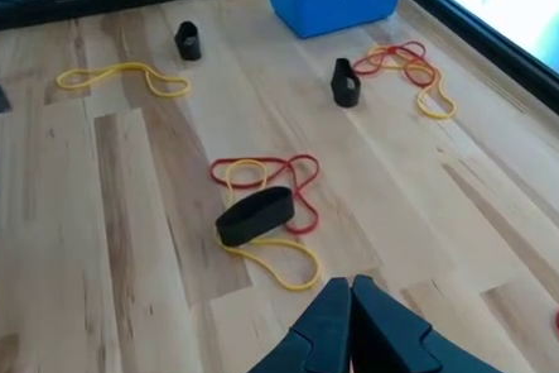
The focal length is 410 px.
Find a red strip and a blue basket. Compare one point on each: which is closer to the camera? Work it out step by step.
Red strip: pixel (285, 162), depth ≈ 34.3 cm
Blue basket: pixel (316, 15), depth ≈ 44.2 cm
Comparison: 34.3 < 44.2
Closer to the camera: red strip
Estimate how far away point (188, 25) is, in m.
0.450
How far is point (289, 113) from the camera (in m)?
0.387
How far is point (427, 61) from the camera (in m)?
0.441
